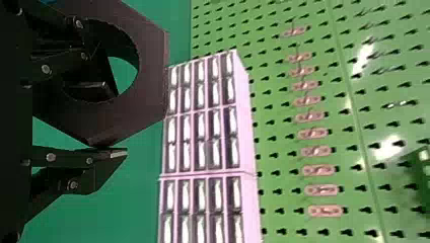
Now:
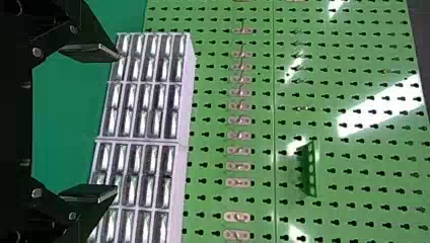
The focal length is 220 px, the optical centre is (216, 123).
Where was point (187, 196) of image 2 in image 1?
[264, 231]
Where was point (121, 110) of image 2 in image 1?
[179, 144]
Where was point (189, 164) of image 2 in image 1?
[260, 192]
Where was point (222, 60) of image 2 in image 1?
[277, 68]
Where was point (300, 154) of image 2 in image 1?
[409, 165]
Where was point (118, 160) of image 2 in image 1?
[182, 198]
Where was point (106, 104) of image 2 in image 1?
[164, 141]
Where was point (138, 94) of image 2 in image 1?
[193, 124]
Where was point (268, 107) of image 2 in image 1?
[346, 112]
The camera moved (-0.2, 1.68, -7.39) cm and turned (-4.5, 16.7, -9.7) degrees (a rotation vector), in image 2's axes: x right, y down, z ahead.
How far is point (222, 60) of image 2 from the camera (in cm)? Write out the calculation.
Match in image 1: (277, 68)
Lens distortion: small
Without the rotation = (277, 68) rotated by (4.5, -16.7, 9.7) degrees = (222, 58)
Parallax in y = 58 - 60 = -2 px, too small to triangulate
Depth by eye ~ 79.1 cm
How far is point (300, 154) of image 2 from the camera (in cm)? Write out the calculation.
Match in image 1: (409, 165)
Lens distortion: small
Without the rotation = (409, 165) rotated by (4.5, -16.7, 9.7) degrees = (309, 163)
Parallax in x = 309 - 300 = 9 px, too small to triangulate
Depth by eye ~ 71.1 cm
